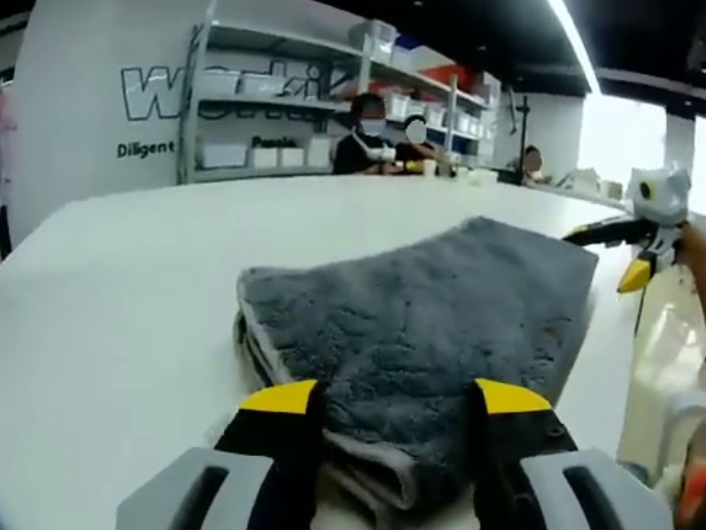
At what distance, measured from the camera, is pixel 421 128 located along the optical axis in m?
2.48

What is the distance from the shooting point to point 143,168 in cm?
204.8

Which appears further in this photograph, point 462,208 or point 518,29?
point 518,29

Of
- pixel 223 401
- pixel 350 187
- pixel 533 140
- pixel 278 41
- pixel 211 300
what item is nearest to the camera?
pixel 223 401

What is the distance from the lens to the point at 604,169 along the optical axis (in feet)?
13.31

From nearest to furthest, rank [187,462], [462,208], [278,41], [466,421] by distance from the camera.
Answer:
1. [187,462]
2. [466,421]
3. [462,208]
4. [278,41]

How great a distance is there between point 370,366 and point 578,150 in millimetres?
6386

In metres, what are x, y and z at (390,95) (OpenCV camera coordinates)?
(0.355, -1.766, 2.859)

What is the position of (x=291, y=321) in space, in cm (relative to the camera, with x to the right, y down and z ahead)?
(-3.3, 3.0, 16.3)

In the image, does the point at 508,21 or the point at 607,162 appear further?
the point at 607,162

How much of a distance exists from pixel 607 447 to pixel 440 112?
3934 mm

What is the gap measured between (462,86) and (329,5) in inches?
106.91

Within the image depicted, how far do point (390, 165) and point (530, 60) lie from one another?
4.40 metres

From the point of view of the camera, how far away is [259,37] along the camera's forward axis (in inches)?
74.66

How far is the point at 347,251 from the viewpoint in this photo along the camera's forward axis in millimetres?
385

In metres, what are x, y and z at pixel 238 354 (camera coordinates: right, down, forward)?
(-0.075, 0.057, 0.184)

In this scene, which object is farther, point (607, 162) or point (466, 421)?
point (607, 162)

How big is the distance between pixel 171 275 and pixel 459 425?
0.30 m

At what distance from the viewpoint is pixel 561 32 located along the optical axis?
98.14 inches

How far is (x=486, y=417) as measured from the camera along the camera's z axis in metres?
0.08

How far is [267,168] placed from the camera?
2459 millimetres

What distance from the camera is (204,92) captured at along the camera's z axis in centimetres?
193.9

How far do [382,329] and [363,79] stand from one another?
2.82 metres
